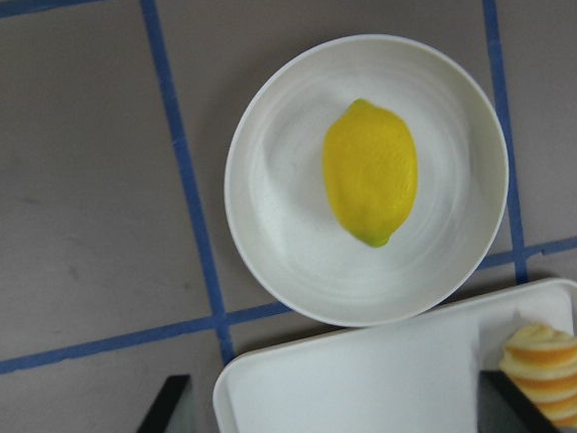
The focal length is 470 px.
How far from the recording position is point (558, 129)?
34.8cm

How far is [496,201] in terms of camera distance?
0.33m

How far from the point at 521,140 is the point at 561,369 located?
171mm

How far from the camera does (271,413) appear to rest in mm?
368

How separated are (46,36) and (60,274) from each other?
0.530 feet

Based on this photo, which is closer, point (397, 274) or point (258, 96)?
point (258, 96)

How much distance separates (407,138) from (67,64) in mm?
226

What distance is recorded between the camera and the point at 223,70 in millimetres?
321

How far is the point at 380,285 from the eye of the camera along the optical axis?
349 mm

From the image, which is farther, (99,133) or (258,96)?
(99,133)

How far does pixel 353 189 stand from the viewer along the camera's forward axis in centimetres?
28.5

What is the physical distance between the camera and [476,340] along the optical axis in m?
0.37

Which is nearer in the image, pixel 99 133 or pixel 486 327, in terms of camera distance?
pixel 99 133

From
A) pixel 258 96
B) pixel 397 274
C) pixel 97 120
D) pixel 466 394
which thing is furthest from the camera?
pixel 466 394

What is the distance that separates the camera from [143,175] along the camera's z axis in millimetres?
329

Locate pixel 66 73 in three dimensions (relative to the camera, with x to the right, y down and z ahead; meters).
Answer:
(-0.147, -0.095, 0.313)

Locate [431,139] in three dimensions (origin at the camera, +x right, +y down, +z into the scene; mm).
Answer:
(104, -56, 337)

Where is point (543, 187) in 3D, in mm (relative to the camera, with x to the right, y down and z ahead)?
(195, -22, 355)

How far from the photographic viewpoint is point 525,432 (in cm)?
11.3

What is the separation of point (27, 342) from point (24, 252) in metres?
0.07

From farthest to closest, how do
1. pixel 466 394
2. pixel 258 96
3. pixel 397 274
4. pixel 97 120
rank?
pixel 466 394 → pixel 397 274 → pixel 97 120 → pixel 258 96

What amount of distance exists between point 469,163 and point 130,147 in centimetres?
24.2

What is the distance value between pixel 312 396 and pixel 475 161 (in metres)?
0.22
